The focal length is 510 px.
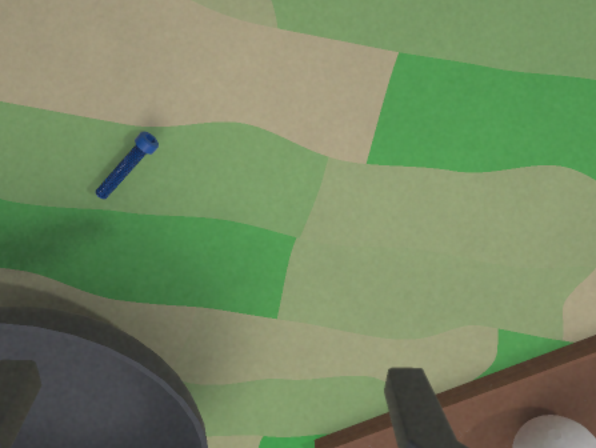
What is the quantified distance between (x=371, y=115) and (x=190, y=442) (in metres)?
0.20

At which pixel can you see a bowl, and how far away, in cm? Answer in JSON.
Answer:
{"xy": [71, 439], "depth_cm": 30.2}

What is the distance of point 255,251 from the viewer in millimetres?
246

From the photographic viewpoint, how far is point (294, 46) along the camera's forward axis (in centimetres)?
19.8

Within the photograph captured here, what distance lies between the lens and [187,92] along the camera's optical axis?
0.672 ft

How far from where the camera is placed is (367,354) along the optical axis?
285mm

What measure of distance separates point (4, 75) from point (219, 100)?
8.5 cm

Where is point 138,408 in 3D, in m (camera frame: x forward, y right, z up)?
(0.292, -0.092, -0.106)

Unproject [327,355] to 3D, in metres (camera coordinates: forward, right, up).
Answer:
(0.284, 0.016, -0.072)

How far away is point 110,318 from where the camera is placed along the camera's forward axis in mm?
262

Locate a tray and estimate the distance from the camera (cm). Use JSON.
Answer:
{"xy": [491, 428], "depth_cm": 31.8}

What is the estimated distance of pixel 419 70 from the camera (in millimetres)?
206

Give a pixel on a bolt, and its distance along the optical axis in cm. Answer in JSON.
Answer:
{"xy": [128, 163], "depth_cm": 21.1}

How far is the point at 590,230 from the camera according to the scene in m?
0.25

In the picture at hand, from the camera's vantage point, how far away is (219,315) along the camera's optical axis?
10.45 inches
